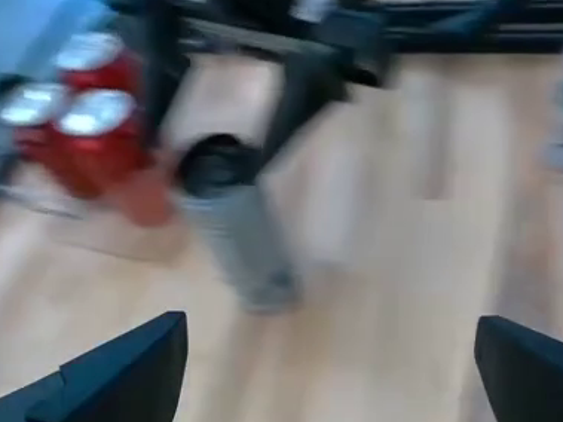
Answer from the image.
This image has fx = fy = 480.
> From the camera's view, the space between the grey-white can at pixel (220, 198) and the red can at pixel (36, 101) lies on which side of the red can at pixel (36, 101), left or right?
Right.
> To nest the red can at pixel (36, 101) onto the grey-white can at pixel (220, 198), which horizontal direction must the red can at pixel (36, 101) move as the camera sees it: left or right?
Right.
> Suppose a lens blur is added that grows stronger with distance from the camera. Which of the red can at pixel (36, 101) or the grey-white can at pixel (220, 198) would be more blurred?
The red can.
